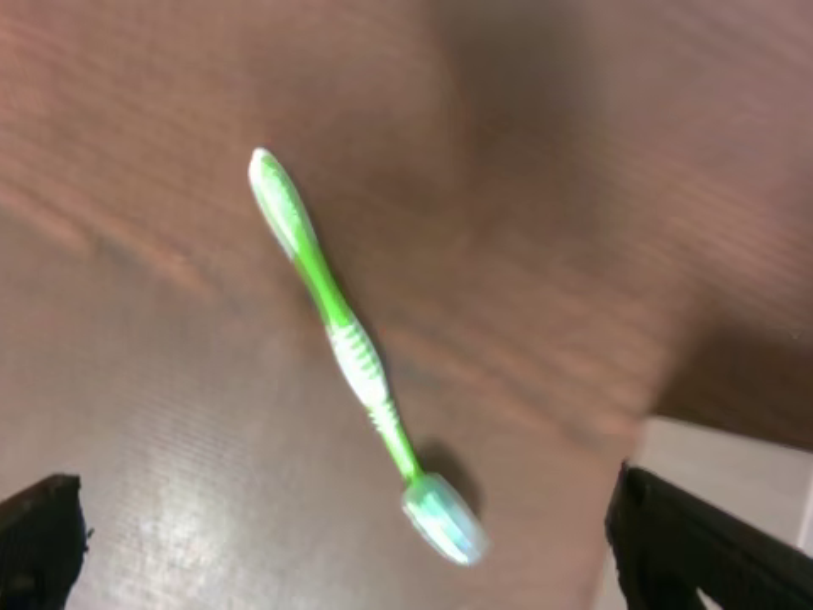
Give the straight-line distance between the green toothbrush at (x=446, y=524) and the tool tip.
Close to 5.5 inches.
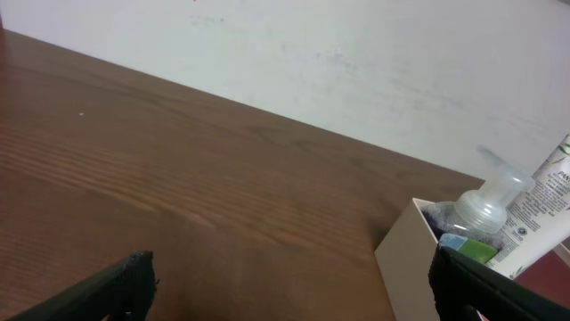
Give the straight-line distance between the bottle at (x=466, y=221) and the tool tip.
Close to 9.6 inches.
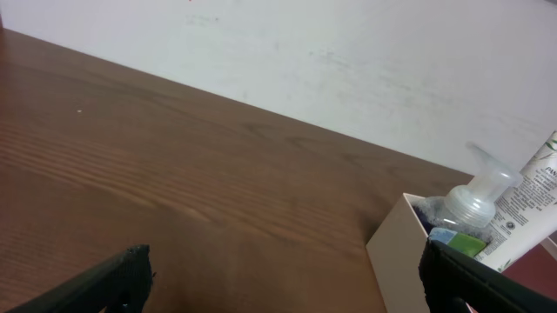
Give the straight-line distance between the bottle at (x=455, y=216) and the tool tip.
Close to 9.6 inches.
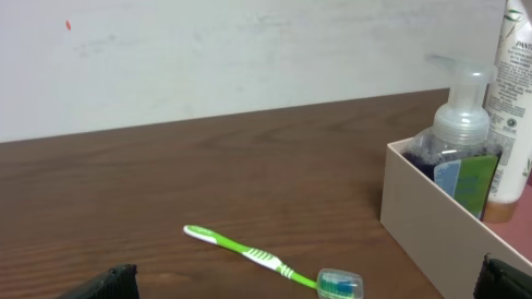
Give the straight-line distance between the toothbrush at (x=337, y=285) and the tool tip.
Close to 7.8 inches.
